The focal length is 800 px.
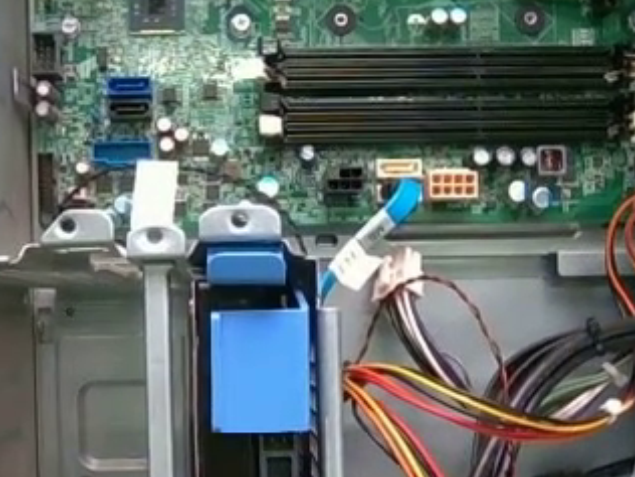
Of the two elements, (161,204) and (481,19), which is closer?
(161,204)

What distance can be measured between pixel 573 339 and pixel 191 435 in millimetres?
165

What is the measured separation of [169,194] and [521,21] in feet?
0.545

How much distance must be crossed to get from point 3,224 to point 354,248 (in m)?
0.123

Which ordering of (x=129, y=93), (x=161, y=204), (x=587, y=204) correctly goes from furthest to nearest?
(x=587, y=204)
(x=129, y=93)
(x=161, y=204)

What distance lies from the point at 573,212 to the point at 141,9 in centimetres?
18.8

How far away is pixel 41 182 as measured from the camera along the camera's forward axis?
0.303m

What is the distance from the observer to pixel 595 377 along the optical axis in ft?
1.023

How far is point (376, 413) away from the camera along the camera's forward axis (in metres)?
0.265

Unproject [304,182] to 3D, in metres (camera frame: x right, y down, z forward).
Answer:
(-0.006, -0.021, 0.314)

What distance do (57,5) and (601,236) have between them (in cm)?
23.6

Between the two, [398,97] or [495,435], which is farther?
[398,97]

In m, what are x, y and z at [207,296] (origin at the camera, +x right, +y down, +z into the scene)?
(-0.024, 0.013, 0.169)

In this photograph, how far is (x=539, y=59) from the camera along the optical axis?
32.5 cm

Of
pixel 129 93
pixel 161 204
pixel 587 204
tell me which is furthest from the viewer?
pixel 587 204

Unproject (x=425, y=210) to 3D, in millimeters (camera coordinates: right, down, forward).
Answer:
(42, -10, 321)

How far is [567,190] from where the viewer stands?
0.327 meters

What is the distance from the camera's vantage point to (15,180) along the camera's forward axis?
0.939 feet

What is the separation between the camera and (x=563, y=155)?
32.1cm

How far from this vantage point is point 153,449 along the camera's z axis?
6.58 inches

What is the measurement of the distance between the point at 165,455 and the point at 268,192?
0.518 ft

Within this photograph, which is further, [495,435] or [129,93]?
[129,93]

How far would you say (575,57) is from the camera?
326 millimetres
